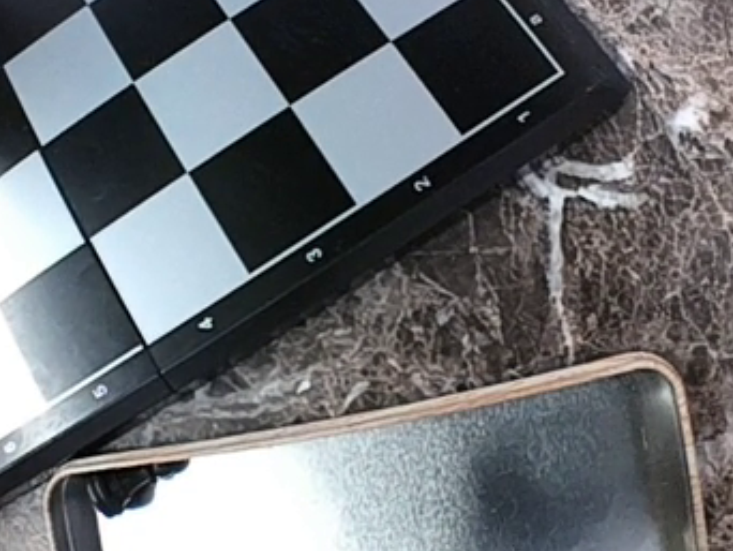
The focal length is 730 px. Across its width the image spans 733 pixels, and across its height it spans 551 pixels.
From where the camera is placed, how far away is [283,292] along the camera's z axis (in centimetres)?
17.9

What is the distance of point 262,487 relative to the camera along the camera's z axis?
0.19 metres

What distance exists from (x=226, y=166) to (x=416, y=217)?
0.05m

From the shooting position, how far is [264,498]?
7.39 inches

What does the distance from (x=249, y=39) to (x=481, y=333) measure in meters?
0.10

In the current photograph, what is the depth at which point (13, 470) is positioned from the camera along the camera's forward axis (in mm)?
177

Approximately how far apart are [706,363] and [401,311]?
0.280 ft

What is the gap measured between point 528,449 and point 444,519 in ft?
0.09

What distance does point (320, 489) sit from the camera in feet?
0.61

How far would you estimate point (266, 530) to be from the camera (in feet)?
0.61

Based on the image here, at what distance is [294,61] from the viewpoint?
18.6 centimetres

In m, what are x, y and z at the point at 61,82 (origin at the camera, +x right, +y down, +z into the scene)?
(-0.086, -0.054, 0.190)

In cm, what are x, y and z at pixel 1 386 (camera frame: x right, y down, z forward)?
(-9.8, 3.1, 17.9)

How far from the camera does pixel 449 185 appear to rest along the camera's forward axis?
0.591 feet

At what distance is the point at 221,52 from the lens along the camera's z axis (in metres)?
0.19

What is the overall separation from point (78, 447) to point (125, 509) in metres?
0.02

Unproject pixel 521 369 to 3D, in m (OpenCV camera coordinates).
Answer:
(0.041, 0.025, 0.189)

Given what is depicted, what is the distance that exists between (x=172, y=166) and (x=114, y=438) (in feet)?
0.25
